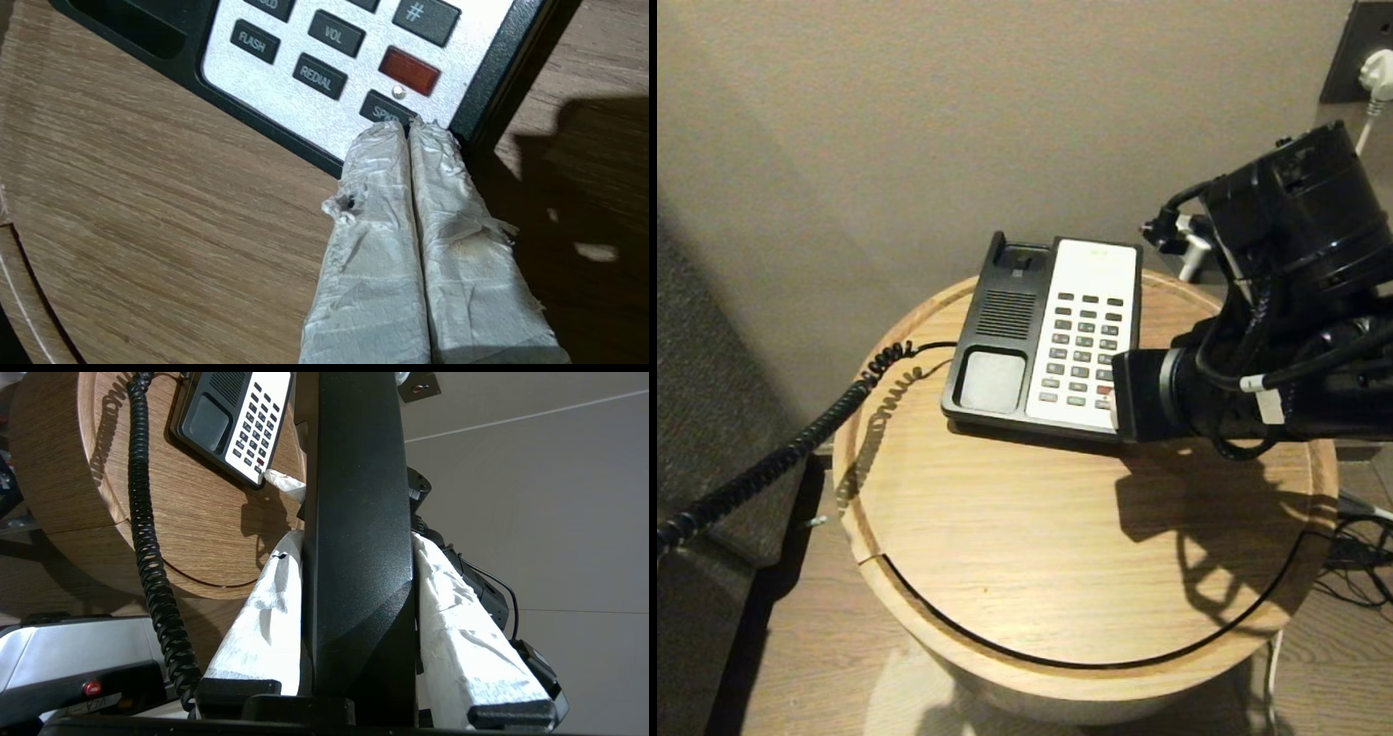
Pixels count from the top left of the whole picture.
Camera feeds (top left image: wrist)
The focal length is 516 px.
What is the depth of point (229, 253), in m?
0.189
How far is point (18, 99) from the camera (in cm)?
21.2
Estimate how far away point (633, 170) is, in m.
0.142
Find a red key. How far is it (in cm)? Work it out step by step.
Pixel: (410, 70)
Endpoints: (384, 58), (436, 84)
Apparent size = sqrt((436 - 384)**2 + (84 - 58)**2) = 58 px
True size ~ 1.4 cm
Depth = focal length * true size / apparent size = 516 * 1.4 / 58 = 12.5 cm
